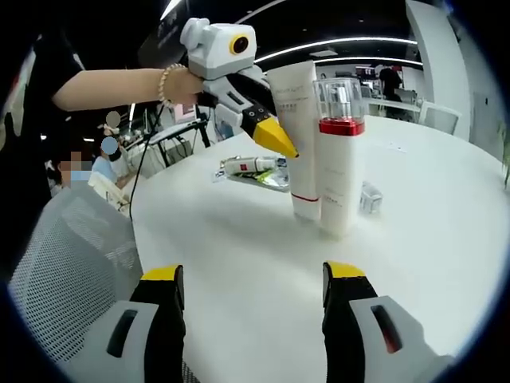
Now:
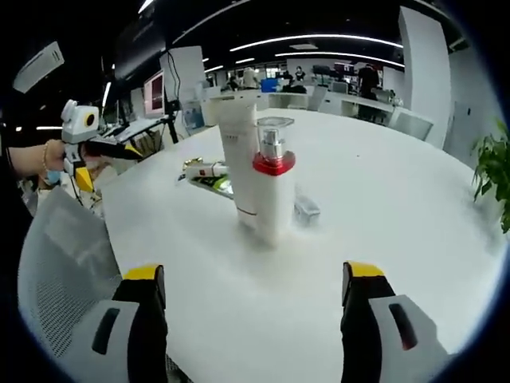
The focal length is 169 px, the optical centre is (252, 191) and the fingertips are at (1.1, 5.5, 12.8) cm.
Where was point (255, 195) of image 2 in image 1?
[318, 172]
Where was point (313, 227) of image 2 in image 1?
[376, 216]
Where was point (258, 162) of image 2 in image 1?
[326, 123]
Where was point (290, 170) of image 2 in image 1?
[361, 134]
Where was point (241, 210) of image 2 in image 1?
[298, 197]
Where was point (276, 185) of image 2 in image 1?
[350, 150]
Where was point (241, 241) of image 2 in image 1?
[297, 234]
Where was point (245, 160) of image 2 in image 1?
[306, 130]
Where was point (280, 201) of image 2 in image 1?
[353, 172]
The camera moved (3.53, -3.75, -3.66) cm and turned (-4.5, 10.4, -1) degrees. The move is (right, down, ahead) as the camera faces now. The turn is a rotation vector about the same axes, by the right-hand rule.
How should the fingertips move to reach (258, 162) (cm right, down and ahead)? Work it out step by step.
In image 1: (326, 123)
Lens distortion: too large to triangulate
Estimated depth ≈ 16.7 cm
Right of the camera = (x - centre x) · depth / focal length = (258 - 252) · 16.7 / 169 = 0.6 cm
Down from the camera = (y - centre y) · depth / focal length = (162 - 191) · 16.7 / 169 = -2.9 cm
Offset = (right, down, depth) - fingertips = (0.6, -2.9, 16.7) - (1.1, 5.5, 12.8) = (-0.5, -8.4, 3.9) cm
Between the fingers? no
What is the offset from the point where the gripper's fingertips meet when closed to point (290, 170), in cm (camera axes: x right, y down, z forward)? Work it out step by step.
In image 1: (361, 134)
Lens distortion: too large to triangulate
Estimated depth ≈ 16.8 cm
Right of the camera = (x - centre x) · depth / focal length = (290 - 252) · 16.8 / 169 = 3.8 cm
Down from the camera = (y - centre y) · depth / focal length = (170 - 191) · 16.8 / 169 = -2.1 cm
Offset = (right, down, depth) - fingertips = (3.8, -2.1, 16.8) - (1.1, 5.5, 12.8) = (2.7, -7.6, 4.0) cm
Between the fingers? no
